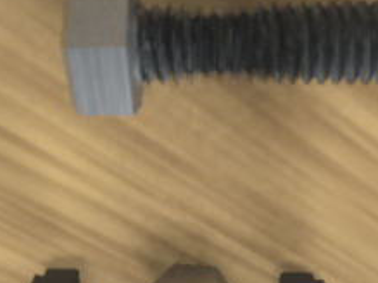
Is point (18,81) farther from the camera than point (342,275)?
no
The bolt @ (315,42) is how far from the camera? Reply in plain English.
3.5 inches.
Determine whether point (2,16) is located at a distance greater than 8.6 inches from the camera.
no
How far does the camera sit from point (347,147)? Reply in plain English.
Maybe 4.6 inches.
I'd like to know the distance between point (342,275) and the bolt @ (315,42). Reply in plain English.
Around 2.7 inches.
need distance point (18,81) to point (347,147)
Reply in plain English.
The distance is about 2.3 inches.
